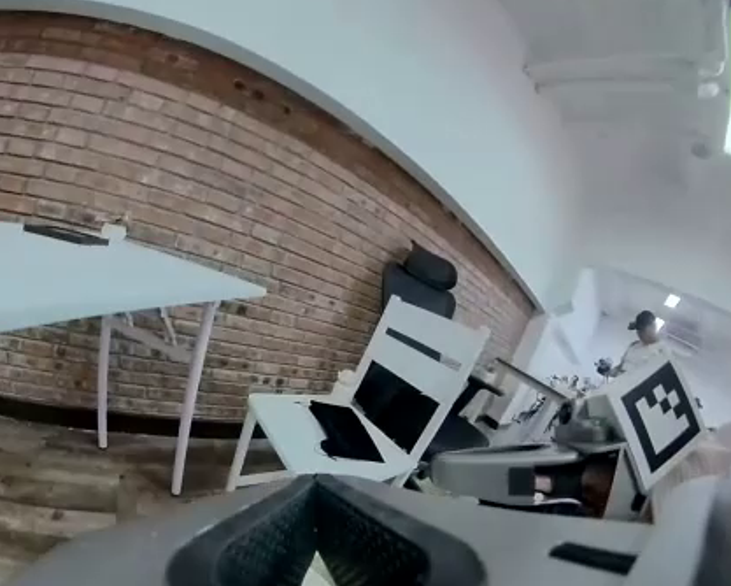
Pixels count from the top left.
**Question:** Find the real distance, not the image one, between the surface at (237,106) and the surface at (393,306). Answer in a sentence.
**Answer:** It's about 34.6 in.

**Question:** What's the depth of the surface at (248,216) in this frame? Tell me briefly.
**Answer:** 34.3 in from the camera.

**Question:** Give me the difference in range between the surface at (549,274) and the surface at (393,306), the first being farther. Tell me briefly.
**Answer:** Roughly 61.8 in farther from the camera.

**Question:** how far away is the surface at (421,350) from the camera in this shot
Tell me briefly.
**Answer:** Roughly 36.6 in from the viewpoint.

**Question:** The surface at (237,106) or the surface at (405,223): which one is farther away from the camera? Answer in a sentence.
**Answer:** The surface at (405,223) lies farther out.

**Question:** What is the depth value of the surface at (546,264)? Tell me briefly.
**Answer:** About 93.4 in.

